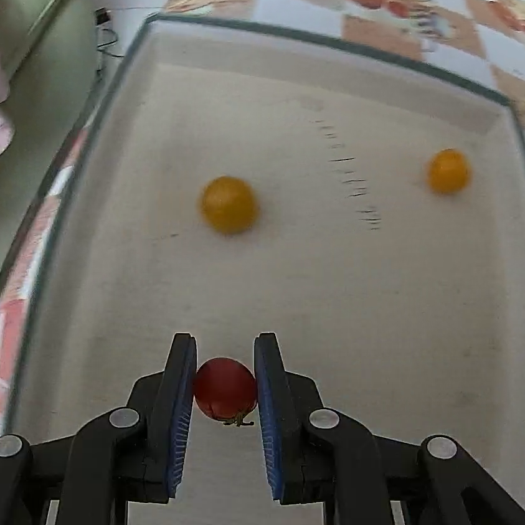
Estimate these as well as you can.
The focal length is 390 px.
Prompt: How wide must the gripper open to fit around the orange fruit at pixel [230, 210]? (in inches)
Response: 0.9 in

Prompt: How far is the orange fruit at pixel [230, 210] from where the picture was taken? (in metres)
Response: 0.150 m

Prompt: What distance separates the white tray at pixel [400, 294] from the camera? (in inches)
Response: 6.1 in

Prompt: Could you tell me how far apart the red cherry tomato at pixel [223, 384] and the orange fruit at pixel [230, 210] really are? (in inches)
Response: 2.7 in

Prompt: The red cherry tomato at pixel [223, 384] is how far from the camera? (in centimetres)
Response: 11.2 cm

